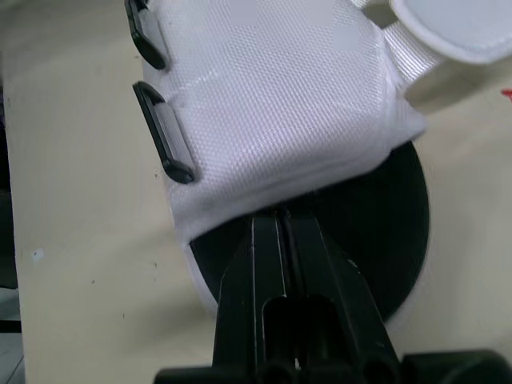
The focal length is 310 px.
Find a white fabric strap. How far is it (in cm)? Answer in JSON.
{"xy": [414, 59], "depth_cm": 11.1}
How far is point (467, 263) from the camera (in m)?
0.112
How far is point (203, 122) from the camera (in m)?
0.092
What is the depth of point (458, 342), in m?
0.099
